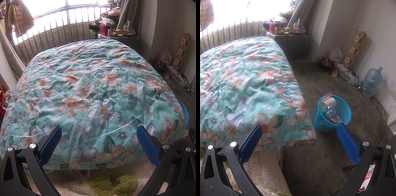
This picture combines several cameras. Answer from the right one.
Work out how far the white paper cup at pixel x=330, y=102 is from the camera's viewpoint.
=> 64.2 centimetres
How far does the spot at x=292, y=92 lie from the point of view of this shot?
=> 26.0 centimetres
What distance is the plastic bottle at pixel x=330, y=110 from the camera at?
=> 62.3 centimetres
I want to know how far the plastic bag at pixel x=336, y=54 is from the camera.
=> 141.4 centimetres
